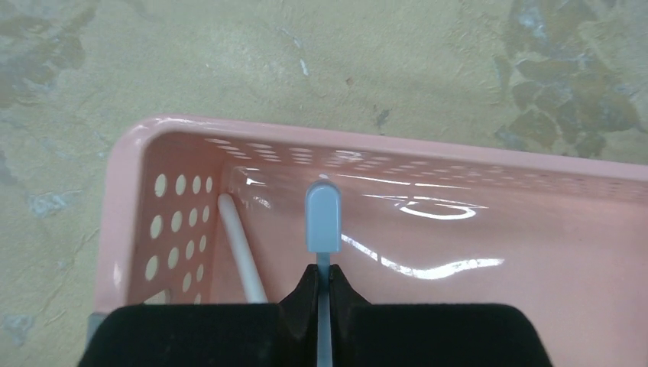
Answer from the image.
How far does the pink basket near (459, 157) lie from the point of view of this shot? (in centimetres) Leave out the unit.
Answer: 10.9
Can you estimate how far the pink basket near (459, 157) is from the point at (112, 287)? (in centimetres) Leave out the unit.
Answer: 11.8
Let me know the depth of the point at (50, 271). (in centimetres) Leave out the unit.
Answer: 18.1
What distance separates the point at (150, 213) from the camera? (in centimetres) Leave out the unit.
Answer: 11.2
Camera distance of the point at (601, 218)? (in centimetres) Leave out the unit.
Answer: 19.7
